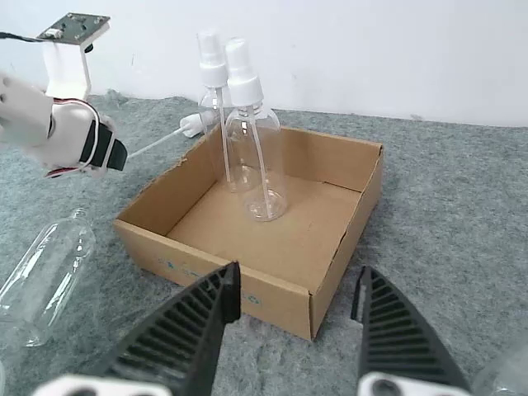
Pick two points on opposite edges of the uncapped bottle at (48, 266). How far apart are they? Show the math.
Real size ≈ 17.0 cm
Opposite edges: (8, 345), (79, 207)
Size in the image = √((79 − 8)² + (345 − 207)²) = 155 px
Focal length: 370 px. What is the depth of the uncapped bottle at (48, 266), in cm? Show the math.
Distance from the camera = focal length × real size / size in the image = 370 × 17.0 / 155 = 40.6 cm
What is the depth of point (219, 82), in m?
0.346
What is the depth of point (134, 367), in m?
0.081
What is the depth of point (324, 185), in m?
0.443
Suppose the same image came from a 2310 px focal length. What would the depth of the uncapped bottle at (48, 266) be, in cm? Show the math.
Distance from the camera = focal length × real size / size in the image = 2310 × 17.0 / 155 = 253.4 cm
